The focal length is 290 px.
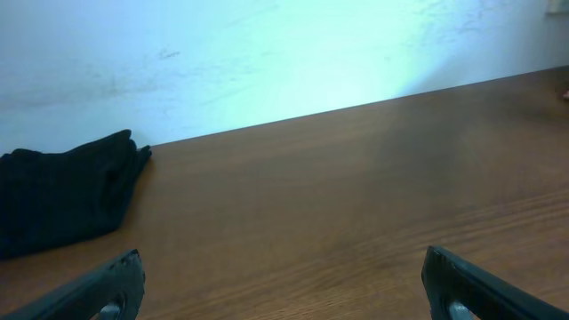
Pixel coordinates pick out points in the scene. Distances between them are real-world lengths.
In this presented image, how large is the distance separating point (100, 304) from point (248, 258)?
0.853 feet

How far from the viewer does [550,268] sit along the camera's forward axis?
0.274 meters

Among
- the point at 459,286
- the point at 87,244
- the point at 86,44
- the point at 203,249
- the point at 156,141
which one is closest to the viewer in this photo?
the point at 459,286

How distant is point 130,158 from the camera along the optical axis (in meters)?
0.501

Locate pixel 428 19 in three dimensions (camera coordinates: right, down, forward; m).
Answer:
(0.313, -0.310, 0.625)

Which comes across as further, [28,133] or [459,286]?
[28,133]

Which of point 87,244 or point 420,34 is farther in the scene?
point 420,34

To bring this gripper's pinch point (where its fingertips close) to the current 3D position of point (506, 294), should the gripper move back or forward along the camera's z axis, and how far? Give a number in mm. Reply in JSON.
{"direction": "back", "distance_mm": 33}

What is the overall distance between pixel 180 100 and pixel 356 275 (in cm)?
46.8

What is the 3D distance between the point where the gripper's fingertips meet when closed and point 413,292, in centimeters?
22.9

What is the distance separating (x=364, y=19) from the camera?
23.31 inches

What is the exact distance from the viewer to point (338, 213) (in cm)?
37.0

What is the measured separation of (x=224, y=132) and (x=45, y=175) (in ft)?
1.030

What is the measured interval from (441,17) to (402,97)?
0.186 m

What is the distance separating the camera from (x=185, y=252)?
34.1 centimetres

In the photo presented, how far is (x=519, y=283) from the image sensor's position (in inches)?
10.41

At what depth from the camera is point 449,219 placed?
1.122ft

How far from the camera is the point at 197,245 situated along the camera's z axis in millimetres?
347

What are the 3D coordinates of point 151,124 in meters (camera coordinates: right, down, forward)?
(-0.273, -0.073, 0.585)

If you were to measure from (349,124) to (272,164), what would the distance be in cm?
20.3

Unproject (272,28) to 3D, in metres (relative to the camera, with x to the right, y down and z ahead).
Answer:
(-0.026, -0.258, 0.558)

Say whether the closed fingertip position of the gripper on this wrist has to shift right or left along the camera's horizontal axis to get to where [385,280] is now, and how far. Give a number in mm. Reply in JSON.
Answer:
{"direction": "right", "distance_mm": 99}

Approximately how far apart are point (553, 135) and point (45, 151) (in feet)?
3.023

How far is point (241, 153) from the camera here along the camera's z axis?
1.754 ft

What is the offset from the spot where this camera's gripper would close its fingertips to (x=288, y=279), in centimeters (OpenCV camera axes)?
(0.4, 8.8, 19.9)

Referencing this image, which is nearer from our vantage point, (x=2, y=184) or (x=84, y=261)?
(x=84, y=261)

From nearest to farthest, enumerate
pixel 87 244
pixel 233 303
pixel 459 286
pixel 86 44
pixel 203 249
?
pixel 459 286 → pixel 233 303 → pixel 203 249 → pixel 87 244 → pixel 86 44
